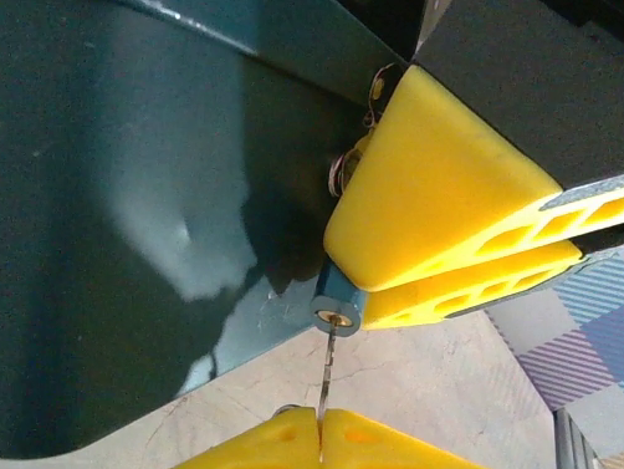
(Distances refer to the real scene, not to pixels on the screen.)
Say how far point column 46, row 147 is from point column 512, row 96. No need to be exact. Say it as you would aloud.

seven centimetres

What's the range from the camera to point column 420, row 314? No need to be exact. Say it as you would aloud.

twelve centimetres

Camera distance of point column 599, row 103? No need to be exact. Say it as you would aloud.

eight centimetres

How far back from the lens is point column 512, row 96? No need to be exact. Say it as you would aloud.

eight centimetres

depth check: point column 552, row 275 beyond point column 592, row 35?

yep

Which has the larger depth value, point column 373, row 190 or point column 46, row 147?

point column 373, row 190

